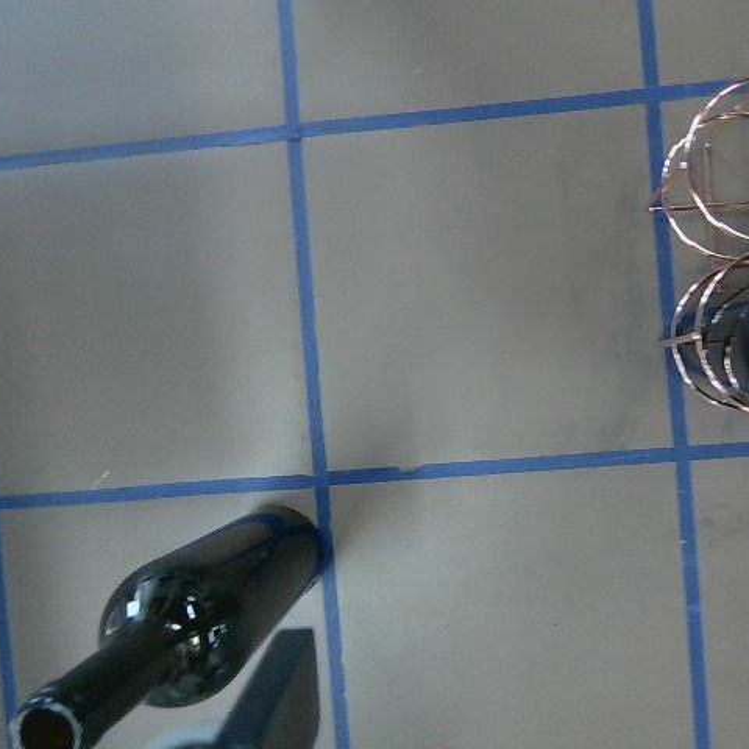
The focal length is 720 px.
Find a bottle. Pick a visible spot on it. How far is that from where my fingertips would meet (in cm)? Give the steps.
Where the fingertips would meet: pixel (532, 640), depth ≈ 16.0 cm
Bottle: pixel (188, 617), depth ≈ 33.4 cm
Forward = object depth − fingertip depth = 33.4 − 16.0 = 17.4 cm
Right of the fingertips ≈ -14.8 cm
Down from the fingertips ≈ 5.5 cm
Distance = √(forward² + right² + down²) = √(17.4² + (-14.8)² + 5.5²) = 23.5 cm
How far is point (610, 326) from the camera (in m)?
0.482
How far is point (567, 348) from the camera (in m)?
0.484
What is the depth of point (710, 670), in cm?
48.2
